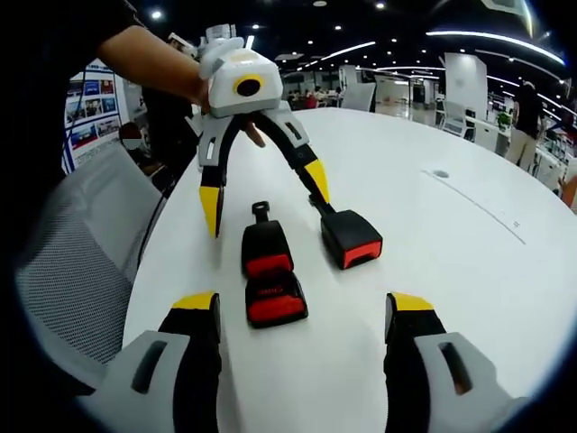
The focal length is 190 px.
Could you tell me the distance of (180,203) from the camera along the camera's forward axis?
0.368 meters

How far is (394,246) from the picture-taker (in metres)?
0.201

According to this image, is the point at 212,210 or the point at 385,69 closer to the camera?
the point at 212,210

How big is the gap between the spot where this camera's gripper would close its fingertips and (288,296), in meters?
0.018

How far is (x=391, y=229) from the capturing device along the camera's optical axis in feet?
0.739

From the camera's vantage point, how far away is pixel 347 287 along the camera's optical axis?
6.68 inches

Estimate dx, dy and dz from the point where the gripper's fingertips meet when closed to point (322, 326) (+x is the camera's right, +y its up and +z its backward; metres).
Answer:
(0.019, -0.034, -0.015)

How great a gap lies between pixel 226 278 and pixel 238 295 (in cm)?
3.0

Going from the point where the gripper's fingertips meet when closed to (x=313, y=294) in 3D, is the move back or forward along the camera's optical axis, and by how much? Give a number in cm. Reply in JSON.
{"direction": "forward", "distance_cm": 4.4}

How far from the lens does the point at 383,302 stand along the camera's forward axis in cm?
14.8

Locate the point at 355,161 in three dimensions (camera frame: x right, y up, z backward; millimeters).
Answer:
(144, 123, -429)

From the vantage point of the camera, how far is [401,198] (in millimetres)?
281

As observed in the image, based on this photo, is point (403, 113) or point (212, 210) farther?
point (403, 113)

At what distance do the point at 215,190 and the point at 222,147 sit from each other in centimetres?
4.8

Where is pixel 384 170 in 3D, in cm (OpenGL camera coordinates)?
(19.2, 9.2, -37.3)

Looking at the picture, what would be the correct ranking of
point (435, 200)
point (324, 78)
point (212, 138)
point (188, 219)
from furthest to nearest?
point (324, 78) > point (188, 219) > point (435, 200) > point (212, 138)

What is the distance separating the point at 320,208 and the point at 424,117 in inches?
218.80

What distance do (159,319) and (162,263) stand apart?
9.5cm

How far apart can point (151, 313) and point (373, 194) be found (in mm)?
363

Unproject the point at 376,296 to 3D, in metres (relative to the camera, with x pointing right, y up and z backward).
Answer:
(0.076, -0.078, -0.155)

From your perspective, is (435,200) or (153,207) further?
(153,207)

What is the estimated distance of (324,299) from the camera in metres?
0.163

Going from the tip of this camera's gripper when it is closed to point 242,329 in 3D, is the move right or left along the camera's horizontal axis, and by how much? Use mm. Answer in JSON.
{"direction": "left", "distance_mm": 51}

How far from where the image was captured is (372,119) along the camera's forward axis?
96.0 centimetres

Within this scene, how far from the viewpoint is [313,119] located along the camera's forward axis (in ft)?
3.545

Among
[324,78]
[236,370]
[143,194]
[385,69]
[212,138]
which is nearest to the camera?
[236,370]

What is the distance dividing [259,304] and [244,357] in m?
0.052
